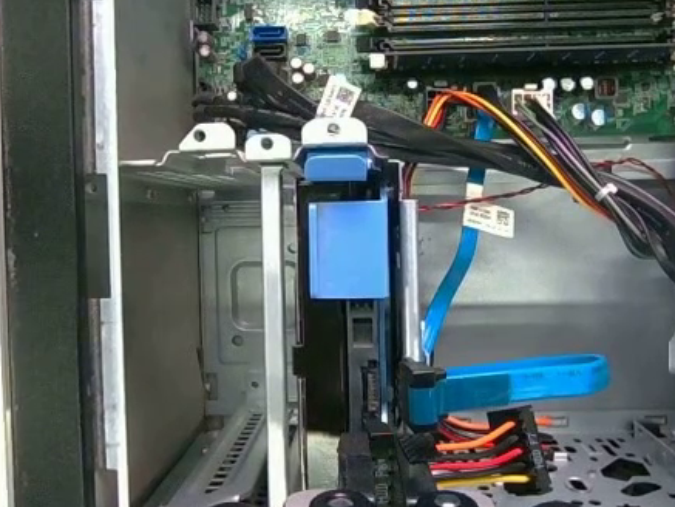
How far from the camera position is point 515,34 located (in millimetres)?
290

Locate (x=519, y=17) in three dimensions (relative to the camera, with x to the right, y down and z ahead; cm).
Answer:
(8.8, -11.3, 28.7)

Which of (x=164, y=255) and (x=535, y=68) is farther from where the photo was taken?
(x=535, y=68)

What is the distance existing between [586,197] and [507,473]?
122mm

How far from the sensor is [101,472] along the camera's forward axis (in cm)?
16.1

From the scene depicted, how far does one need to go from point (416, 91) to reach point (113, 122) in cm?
17.5

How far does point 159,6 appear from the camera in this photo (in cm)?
25.2

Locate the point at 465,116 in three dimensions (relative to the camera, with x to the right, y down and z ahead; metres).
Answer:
(0.060, -0.064, 0.284)

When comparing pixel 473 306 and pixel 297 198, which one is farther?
pixel 473 306

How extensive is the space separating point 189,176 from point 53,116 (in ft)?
0.245

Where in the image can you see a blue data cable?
(519, 381)

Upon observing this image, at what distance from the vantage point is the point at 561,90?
0.289 metres

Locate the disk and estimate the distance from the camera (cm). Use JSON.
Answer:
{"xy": [349, 249], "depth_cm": 16.5}

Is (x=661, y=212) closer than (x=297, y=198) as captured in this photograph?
No

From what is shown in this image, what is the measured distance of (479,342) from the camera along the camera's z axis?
323mm

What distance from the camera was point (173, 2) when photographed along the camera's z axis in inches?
10.66

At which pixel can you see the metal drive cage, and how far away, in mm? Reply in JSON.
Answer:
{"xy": [217, 156], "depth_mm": 171}

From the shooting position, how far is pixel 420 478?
0.442 ft

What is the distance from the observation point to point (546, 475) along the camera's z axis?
174mm

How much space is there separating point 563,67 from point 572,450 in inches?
7.30
